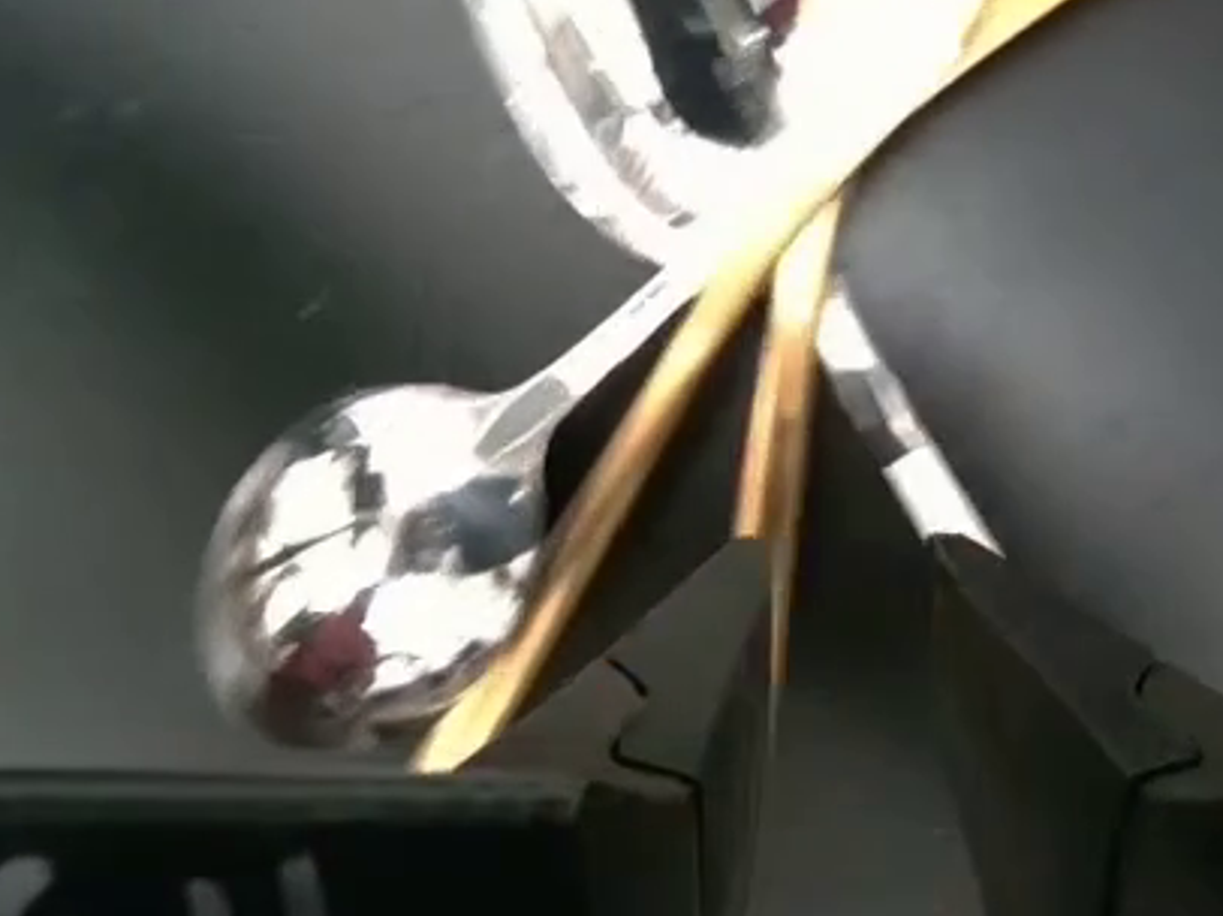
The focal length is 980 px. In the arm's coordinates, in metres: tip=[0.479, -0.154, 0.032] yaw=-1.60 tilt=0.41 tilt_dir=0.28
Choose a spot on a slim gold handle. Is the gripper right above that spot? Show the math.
Slim gold handle: at (766, 480)
Spot straight below the gripper: (853, 552)
Offset right in the image ≈ -0.011 m
Offset up in the image ≈ 0.010 m
Image right, in the arm's axes = (cos(yaw), sin(yaw)) = (cos(-1.60), sin(-1.60)) = (-0.029, -1.000)
Image up, in the arm's axes = (-sin(yaw), cos(yaw)) = (1.000, -0.029)
Move = offset right * image right + offset up * image up = -0.011 * (-0.029, -1.000) + 0.010 * (1.000, -0.029) = (0.010, 0.011) m
Goal = tip + move = (0.479, -0.154) + (0.010, 0.011) = (0.489, -0.143) m
Length of the move = sqrt(0.010^2 + 0.011^2) = 0.015 m
Lined up (within 0.02 m)? 0.015 < 0.02, so yes
